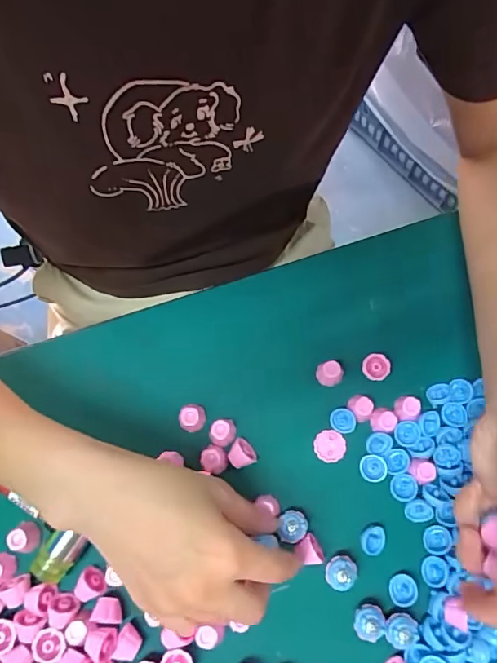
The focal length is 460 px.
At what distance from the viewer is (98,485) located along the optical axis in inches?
9.90

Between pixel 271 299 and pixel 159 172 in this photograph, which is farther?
pixel 271 299

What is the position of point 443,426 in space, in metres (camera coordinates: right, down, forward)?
(0.147, 0.071, 0.338)

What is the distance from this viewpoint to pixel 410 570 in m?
0.313

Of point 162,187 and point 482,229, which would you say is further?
point 482,229

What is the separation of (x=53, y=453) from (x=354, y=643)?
0.773 feet

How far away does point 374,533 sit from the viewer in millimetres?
319

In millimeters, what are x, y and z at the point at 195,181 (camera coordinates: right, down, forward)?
(-35, -99, 306)

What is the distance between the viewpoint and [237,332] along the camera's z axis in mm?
402

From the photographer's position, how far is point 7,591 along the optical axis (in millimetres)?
312

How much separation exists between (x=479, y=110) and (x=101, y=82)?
277mm

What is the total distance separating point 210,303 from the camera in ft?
1.367

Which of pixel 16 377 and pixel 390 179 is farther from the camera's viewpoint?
pixel 390 179

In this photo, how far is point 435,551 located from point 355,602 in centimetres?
6.6

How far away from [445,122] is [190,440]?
835 millimetres

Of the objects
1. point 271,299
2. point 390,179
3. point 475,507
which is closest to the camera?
point 475,507

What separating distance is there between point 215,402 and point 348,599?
17.1 centimetres

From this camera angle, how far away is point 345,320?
38.1 cm

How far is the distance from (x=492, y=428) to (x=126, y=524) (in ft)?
0.715

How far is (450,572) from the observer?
303 mm

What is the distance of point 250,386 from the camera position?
37.2cm

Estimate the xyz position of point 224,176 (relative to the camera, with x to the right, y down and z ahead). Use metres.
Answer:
(-0.016, -0.104, 0.310)

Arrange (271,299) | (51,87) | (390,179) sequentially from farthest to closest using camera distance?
(390,179), (271,299), (51,87)
